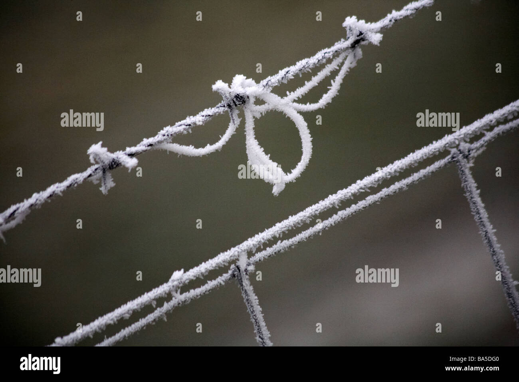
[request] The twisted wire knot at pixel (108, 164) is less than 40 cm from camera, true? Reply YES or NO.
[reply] YES
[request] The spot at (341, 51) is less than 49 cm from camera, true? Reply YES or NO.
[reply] YES
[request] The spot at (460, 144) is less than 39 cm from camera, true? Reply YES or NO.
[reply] YES
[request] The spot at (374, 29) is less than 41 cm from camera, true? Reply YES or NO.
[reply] YES
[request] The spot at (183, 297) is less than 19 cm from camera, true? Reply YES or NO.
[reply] NO
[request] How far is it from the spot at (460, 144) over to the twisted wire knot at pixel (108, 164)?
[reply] Between the spot at (460, 144) and the twisted wire knot at pixel (108, 164), the distance is 22.1 cm.
